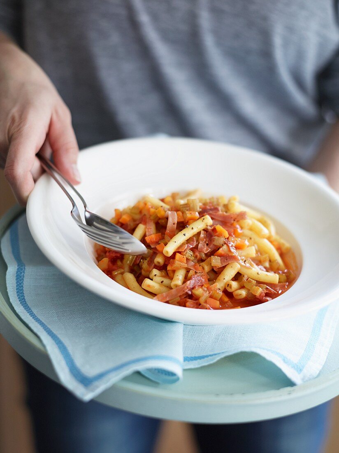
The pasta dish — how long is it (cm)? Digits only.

17.8

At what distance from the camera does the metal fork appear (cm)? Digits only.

56.4

